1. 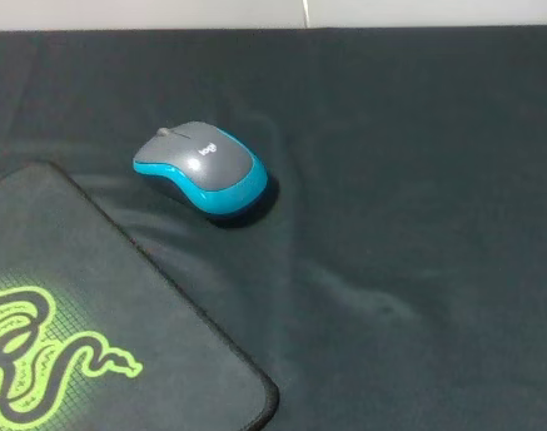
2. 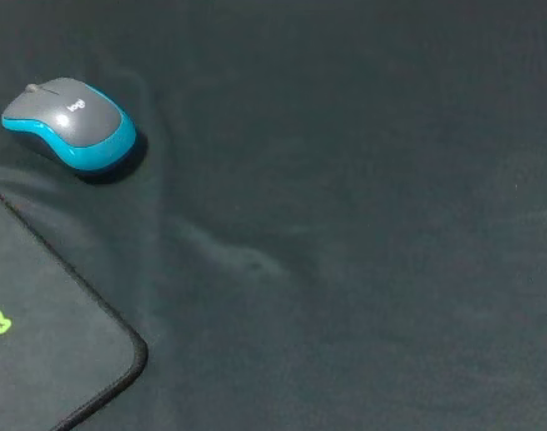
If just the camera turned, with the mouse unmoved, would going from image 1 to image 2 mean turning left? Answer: no
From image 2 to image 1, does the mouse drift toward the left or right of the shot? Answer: right
